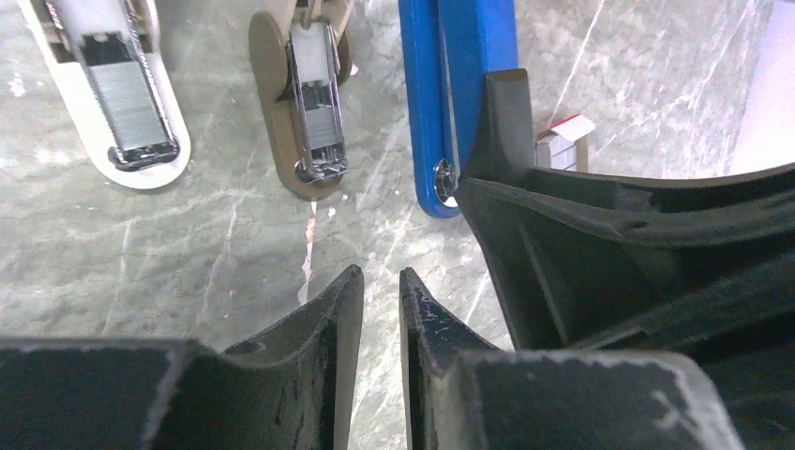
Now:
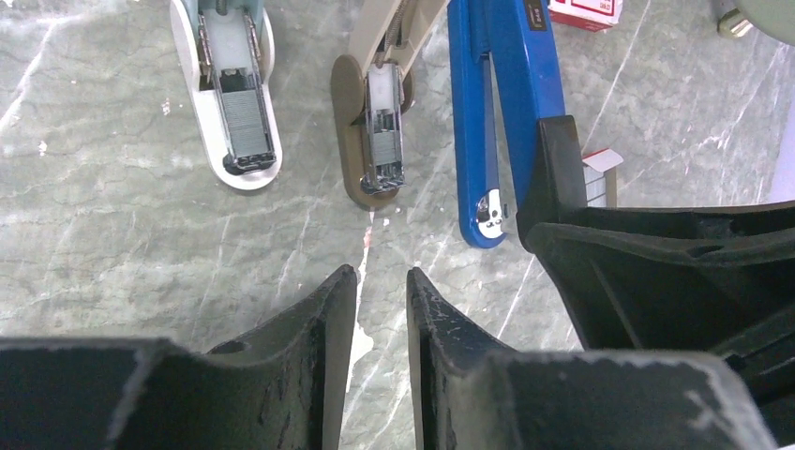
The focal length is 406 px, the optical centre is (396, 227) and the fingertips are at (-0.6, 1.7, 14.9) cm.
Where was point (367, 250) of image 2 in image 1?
[311, 246]
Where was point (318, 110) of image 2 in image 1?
[236, 83]
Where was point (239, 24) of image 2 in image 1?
out of view
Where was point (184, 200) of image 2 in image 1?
[62, 205]
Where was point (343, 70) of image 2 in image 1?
[260, 32]
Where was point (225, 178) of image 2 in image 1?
[114, 176]
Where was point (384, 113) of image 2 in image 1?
[318, 86]
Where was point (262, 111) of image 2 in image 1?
[150, 88]
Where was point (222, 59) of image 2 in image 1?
[81, 20]
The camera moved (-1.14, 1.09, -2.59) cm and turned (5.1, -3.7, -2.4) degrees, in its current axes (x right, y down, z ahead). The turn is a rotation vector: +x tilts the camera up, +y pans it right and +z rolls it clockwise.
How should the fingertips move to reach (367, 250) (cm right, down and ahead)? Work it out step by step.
Match in image 1: (311, 246)
Lens distortion: small
Corrected for the turn = (311, 246) rotated by (-5.1, 3.7, 2.4) degrees = (336, 279)
Parallax in x = 336 - 367 = -31 px
Pixels from centre = 336 - 396 = -60 px
Depth = (focal length * move right - pixels from centre * move ahead) / parallax = (406 * (-1.14) - (-60) * (-2.59)) / (-31) = (-462.84 - 155.4) / (-31) = -618.24 / (-31) = 19.9 cm
Right of the camera = (x - centre x) * depth / focal length = (367 - 396) * 19.9 / 406 = -1.4 cm
Down from the camera = (y - centre y) * depth / focal length = (250 - 227) * 19.9 / 406 = 1.1 cm
From the fingertips = (right, down, depth) - fingertips = (-1.4, 1.1, 19.9) - (-0.6, 1.7, 14.9) = (-0.8, -0.6, 5.0) cm
Between the fingers? no
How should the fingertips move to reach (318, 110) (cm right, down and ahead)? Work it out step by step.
Match in image 1: (236, 83)
Lens distortion: small
Corrected for the turn = (236, 83) rotated by (-5.1, 3.7, 2.4) degrees = (275, 120)
Parallax in x = 275 - 318 = -43 px
Pixels from centre = 275 - 396 = -121 px
Depth = (focal length * move right - pixels from centre * move ahead) / parallax = (406 * (-1.14) - (-121) * (-2.59)) / (-43) = (-462.84 - 313.39) / (-43) = -776.23 / (-43) = 18.1 cm
Right of the camera = (x - centre x) * depth / focal length = (318 - 396) * 18.1 / 406 = -3.5 cm
Down from the camera = (y - centre y) * depth / focal length = (110 - 227) * 18.1 / 406 = -5.2 cm
From the fingertips = (right, down, depth) - fingertips = (-3.5, -5.2, 18.1) - (-0.6, 1.7, 14.9) = (-2.9, -6.9, 3.2) cm
Between the fingers? no
